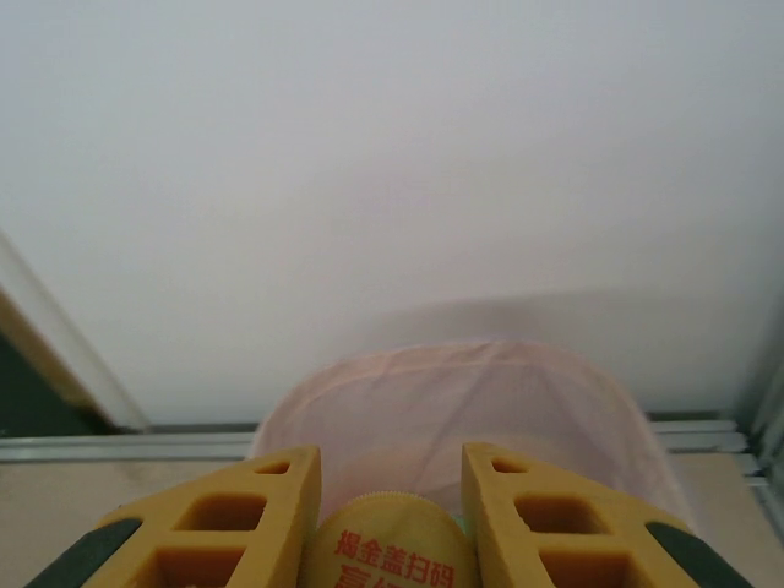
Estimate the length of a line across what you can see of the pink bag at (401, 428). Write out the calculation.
Real span ≈ 24.7 cm
Edges: (260, 425), (655, 436)
Span in pixels = sqrt((655 - 260)^2 + (436 - 425)^2) = 395 px
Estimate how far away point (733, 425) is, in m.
0.610
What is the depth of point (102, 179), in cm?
53.2
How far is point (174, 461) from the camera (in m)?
0.692
